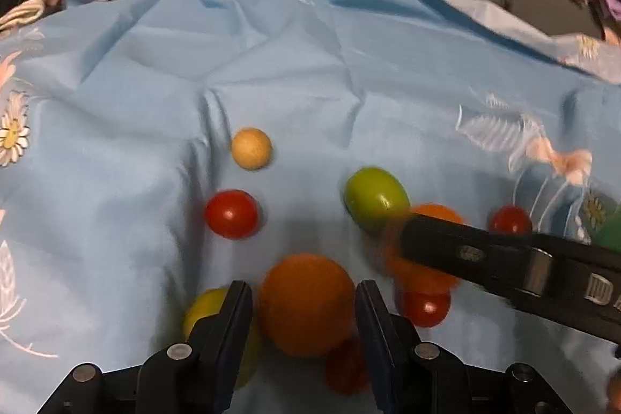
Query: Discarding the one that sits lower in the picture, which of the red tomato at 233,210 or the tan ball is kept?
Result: The tan ball.
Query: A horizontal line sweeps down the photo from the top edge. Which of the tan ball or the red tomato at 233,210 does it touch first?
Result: The tan ball.
